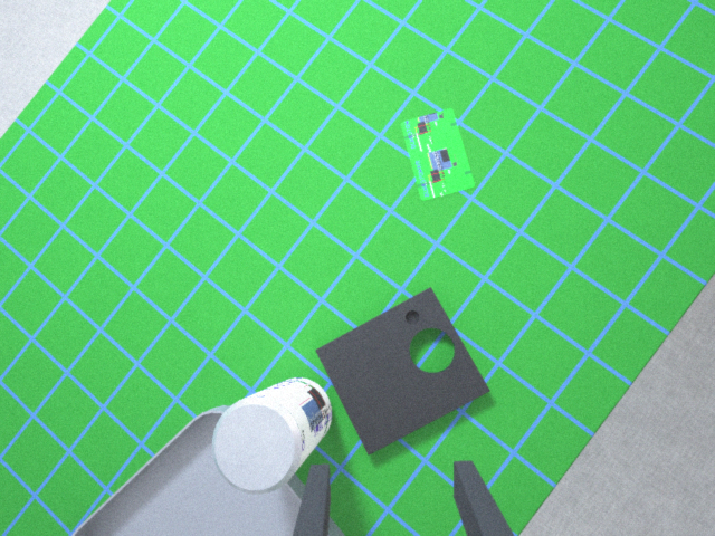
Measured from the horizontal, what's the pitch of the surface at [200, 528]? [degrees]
around 0°
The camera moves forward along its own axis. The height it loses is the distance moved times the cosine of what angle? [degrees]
around 10°
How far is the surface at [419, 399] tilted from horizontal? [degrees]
around 0°
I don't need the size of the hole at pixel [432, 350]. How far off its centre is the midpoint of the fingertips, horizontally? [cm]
around 3.2 cm
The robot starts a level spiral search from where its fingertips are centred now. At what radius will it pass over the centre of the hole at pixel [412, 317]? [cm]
around 5.3 cm
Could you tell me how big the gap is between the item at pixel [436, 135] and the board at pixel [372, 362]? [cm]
around 8.7 cm
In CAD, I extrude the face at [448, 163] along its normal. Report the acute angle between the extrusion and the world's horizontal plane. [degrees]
around 90°
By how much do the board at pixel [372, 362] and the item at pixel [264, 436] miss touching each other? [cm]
around 1.1 cm
